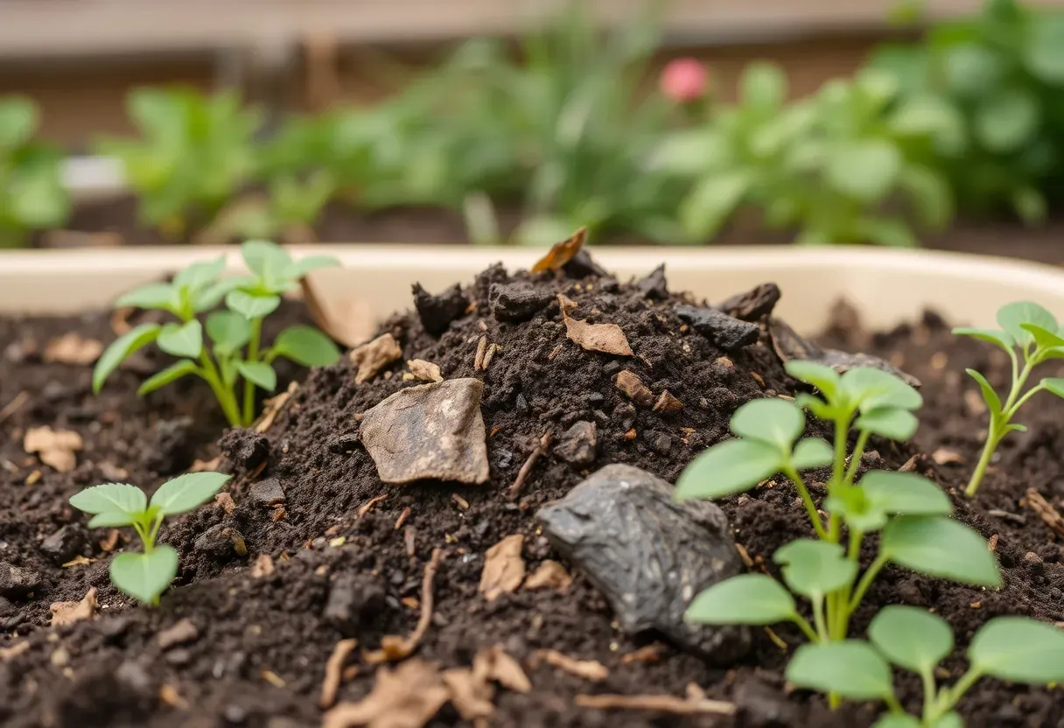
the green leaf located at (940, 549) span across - 0.8 in.
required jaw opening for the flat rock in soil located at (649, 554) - 1.9 in.
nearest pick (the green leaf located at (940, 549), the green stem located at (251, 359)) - The green leaf.
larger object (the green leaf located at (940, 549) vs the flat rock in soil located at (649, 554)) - The flat rock in soil.
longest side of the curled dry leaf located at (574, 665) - 1.1 in.
